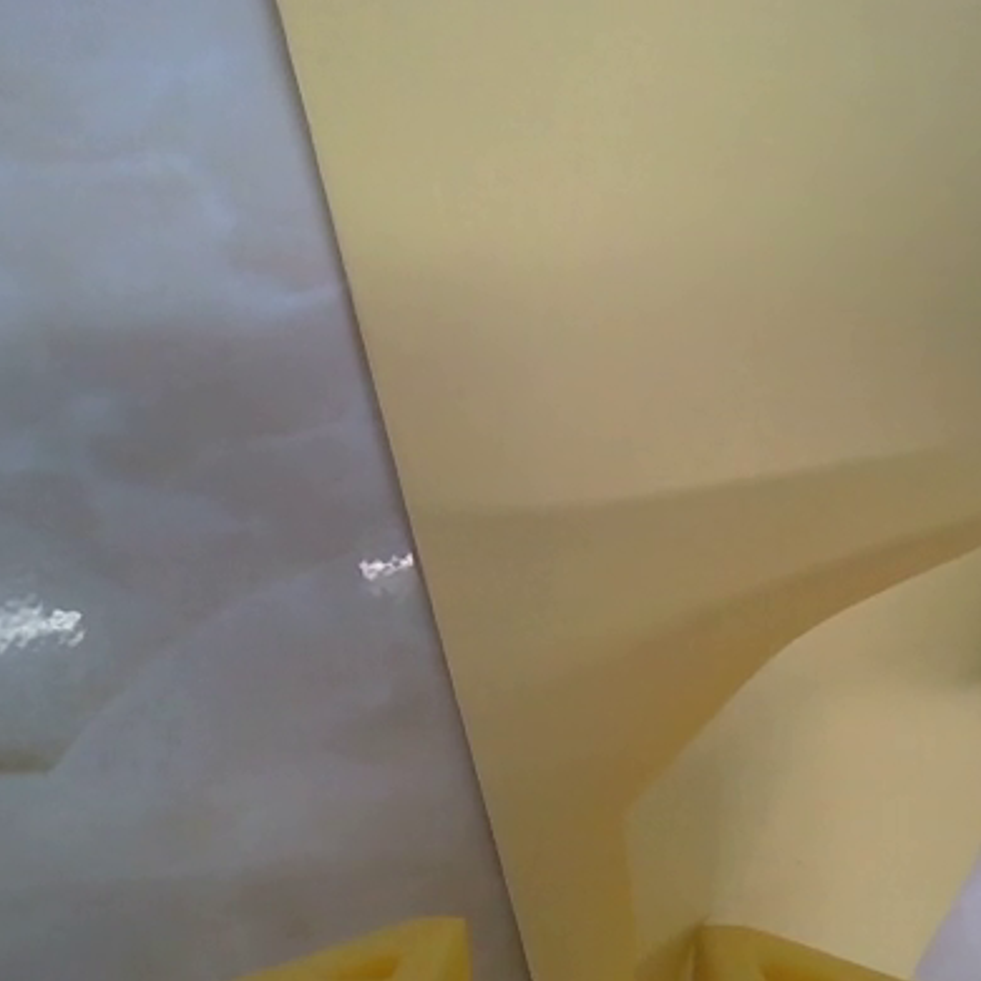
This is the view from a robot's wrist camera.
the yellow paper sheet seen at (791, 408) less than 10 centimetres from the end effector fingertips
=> Yes
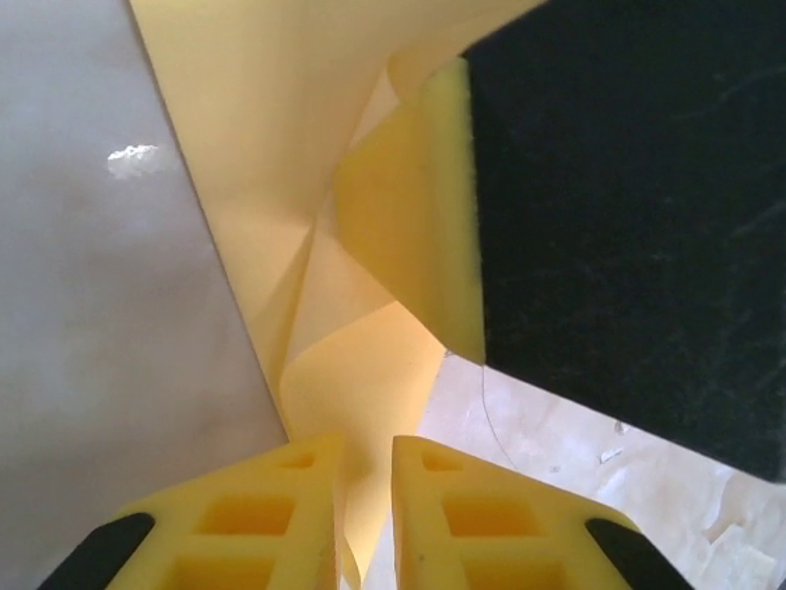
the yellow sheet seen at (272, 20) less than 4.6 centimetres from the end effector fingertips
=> No
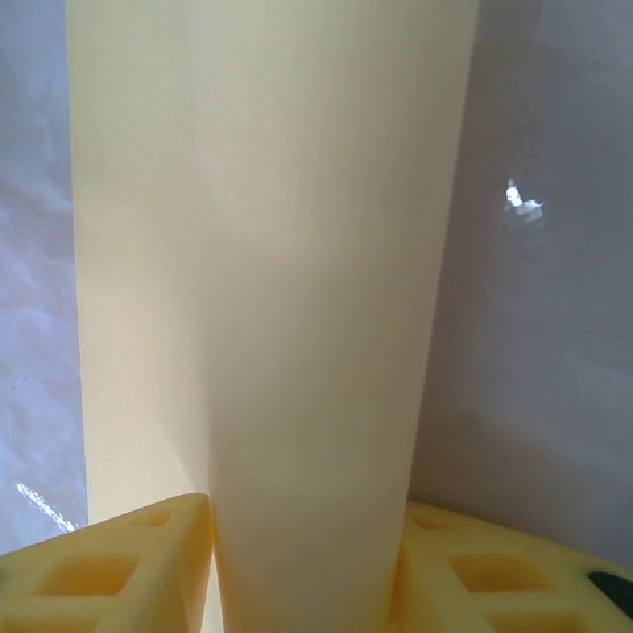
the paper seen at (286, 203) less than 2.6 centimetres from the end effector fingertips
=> No
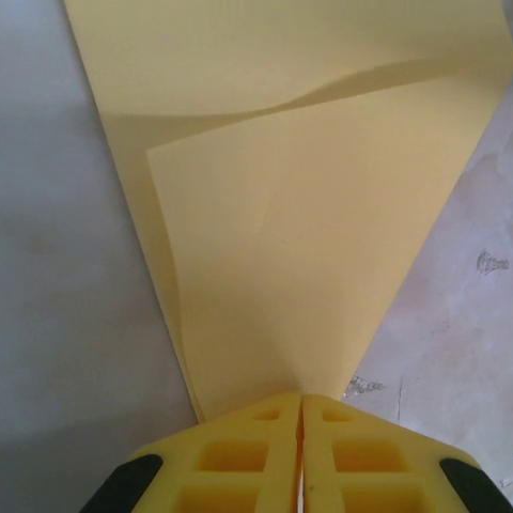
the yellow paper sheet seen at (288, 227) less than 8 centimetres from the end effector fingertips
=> Yes
